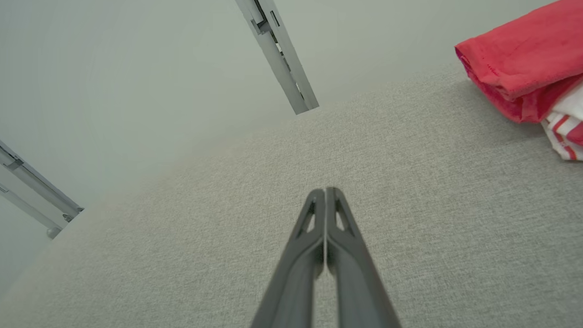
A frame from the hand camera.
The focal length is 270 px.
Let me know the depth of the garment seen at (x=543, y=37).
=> 19.9 centimetres
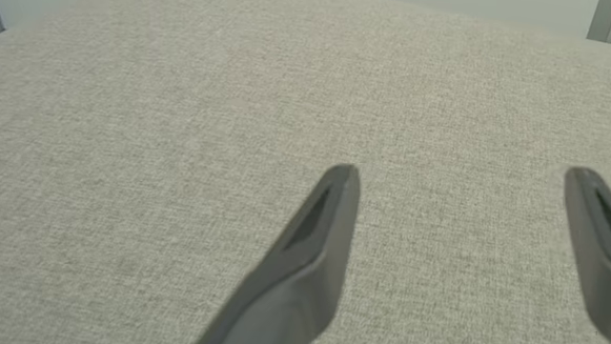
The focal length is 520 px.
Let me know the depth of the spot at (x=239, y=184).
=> 25.3 centimetres
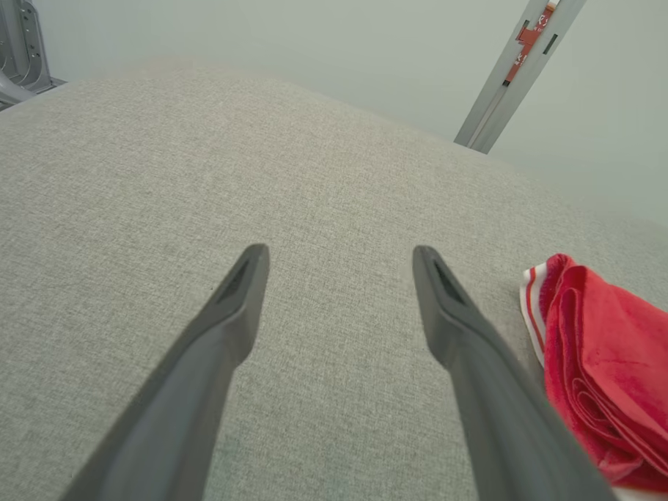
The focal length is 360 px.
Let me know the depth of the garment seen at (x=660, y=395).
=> 19.2 centimetres
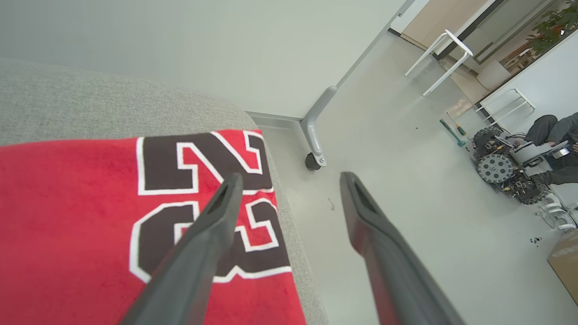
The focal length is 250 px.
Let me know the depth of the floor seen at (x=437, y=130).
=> 186.8 centimetres
